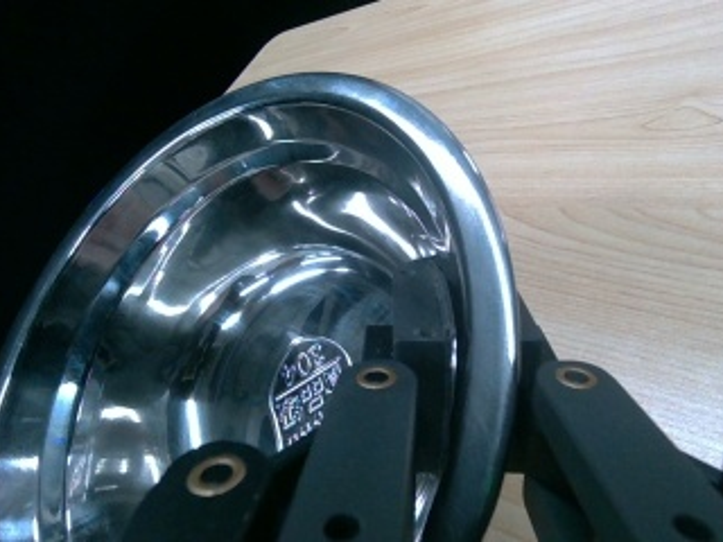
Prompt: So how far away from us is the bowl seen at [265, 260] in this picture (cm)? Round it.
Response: 19

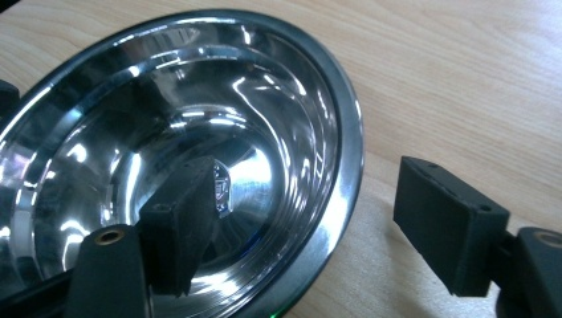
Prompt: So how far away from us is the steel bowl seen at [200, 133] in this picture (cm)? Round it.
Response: 13

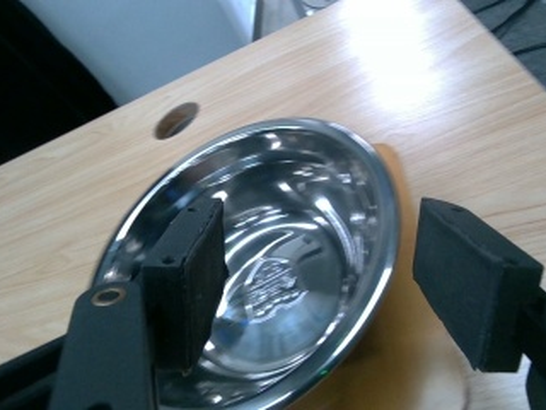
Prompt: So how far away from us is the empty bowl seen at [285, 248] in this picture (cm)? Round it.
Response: 18

